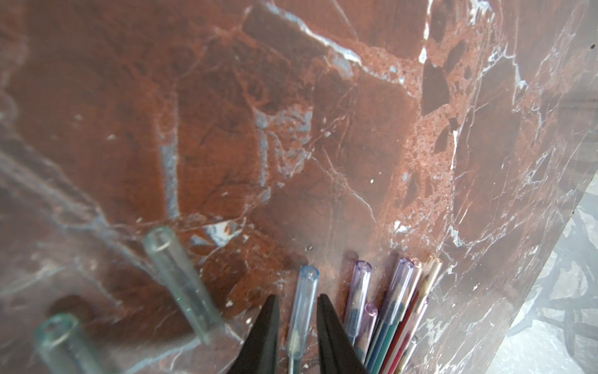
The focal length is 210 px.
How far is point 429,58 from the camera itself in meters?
0.105

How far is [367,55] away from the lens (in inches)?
3.44

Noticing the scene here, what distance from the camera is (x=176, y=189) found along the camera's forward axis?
67 mm

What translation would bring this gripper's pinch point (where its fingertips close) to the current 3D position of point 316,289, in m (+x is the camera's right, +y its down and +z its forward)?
(0.010, -0.001, 0.012)

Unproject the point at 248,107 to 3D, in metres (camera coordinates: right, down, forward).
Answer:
(-0.016, -0.025, 0.071)

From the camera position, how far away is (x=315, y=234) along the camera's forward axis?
102 millimetres

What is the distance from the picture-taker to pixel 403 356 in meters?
0.194

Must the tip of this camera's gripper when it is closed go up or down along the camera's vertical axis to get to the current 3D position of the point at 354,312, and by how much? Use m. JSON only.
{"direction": "down", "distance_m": 0.021}

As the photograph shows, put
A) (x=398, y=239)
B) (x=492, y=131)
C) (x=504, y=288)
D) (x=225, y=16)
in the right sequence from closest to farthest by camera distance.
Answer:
(x=225, y=16) < (x=398, y=239) < (x=492, y=131) < (x=504, y=288)

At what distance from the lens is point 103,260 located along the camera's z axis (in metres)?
0.063

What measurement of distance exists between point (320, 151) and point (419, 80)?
6.6cm

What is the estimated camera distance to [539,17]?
0.146m

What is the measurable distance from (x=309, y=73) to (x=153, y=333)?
0.107m

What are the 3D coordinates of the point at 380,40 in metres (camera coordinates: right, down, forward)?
(0.035, -0.057, 0.088)

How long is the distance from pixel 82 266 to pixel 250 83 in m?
0.072

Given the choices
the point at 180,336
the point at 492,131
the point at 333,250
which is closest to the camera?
the point at 180,336

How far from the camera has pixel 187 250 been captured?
2.95 inches

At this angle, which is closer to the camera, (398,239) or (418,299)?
(398,239)

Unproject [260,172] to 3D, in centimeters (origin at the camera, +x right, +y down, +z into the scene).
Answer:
(-1.4, -0.5, 8.0)

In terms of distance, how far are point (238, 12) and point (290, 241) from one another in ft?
0.264

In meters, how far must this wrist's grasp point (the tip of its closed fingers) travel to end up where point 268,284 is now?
0.016

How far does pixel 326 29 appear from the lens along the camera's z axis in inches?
2.98

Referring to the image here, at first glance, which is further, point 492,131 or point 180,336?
point 492,131

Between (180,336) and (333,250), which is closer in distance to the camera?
(180,336)

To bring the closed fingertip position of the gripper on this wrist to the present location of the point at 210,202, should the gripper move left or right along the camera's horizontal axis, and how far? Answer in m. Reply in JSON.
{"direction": "left", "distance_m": 0.031}

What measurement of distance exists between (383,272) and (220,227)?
0.118 m

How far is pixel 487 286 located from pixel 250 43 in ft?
1.306
